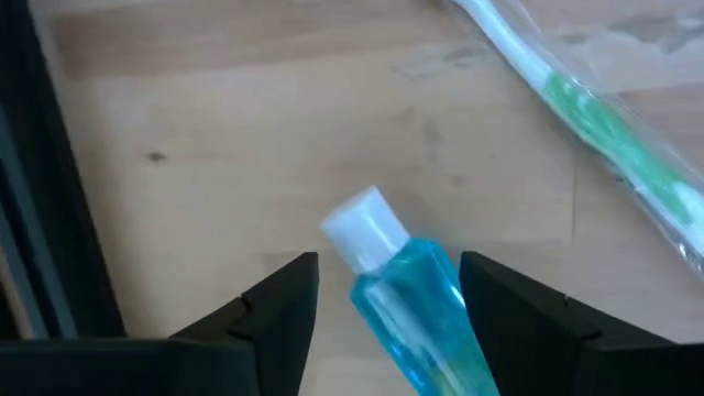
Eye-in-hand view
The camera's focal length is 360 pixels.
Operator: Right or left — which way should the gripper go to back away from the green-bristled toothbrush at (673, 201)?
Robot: left
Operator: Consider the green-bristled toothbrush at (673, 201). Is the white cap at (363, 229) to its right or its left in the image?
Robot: left
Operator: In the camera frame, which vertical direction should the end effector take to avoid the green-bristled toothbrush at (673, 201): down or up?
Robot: down
